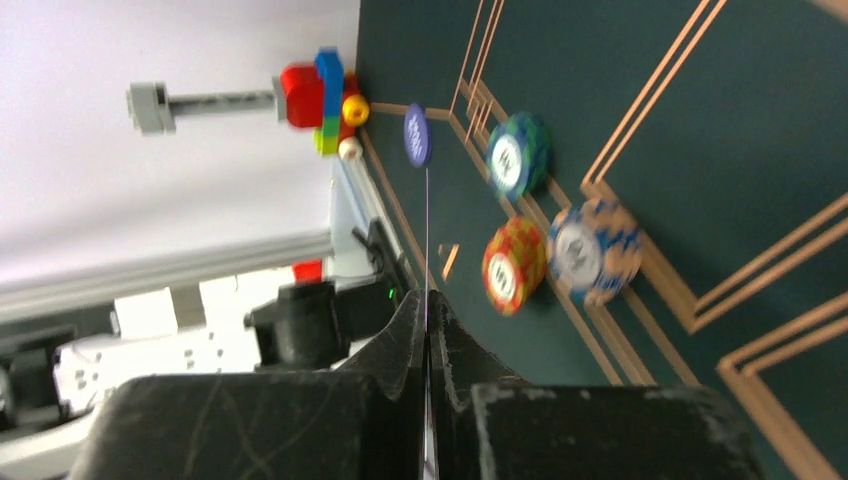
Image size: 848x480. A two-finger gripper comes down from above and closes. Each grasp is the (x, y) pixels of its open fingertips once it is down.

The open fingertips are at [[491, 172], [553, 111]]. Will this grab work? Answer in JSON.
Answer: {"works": true}

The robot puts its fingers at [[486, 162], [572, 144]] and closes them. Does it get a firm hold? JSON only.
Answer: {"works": true}

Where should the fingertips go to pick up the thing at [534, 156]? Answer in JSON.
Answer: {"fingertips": [[517, 93], [529, 215]]}

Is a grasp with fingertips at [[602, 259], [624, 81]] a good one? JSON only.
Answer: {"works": false, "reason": "finger_hits_object"}

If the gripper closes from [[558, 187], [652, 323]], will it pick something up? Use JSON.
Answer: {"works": true}

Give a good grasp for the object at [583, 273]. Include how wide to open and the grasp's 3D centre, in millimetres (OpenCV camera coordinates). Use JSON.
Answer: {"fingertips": [[581, 180], [623, 323]], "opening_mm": 66, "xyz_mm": [75, 2, 192]}

